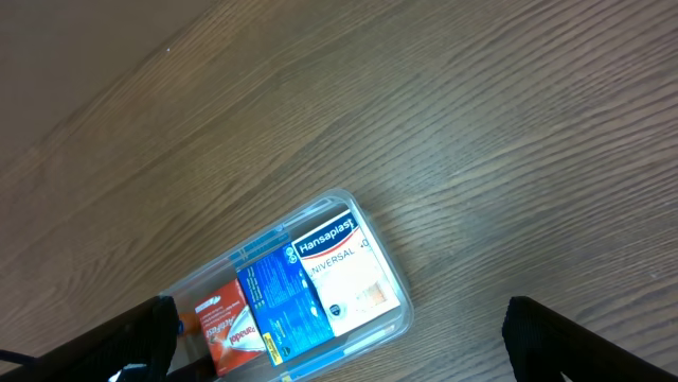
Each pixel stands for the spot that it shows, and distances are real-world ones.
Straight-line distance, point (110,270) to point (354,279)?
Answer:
Best guess: 39.4 cm.
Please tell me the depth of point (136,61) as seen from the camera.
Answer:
Around 53.0 cm.
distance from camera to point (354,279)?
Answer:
Looks like 34.3 cm.
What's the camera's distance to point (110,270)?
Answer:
Depth: 51.0 cm.
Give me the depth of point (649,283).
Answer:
Point (649,283) sits about 29.9 cm away.
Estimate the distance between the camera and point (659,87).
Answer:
Depth: 31.0 cm.
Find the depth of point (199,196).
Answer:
Looks like 46.8 cm.
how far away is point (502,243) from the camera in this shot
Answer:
34.1 cm.
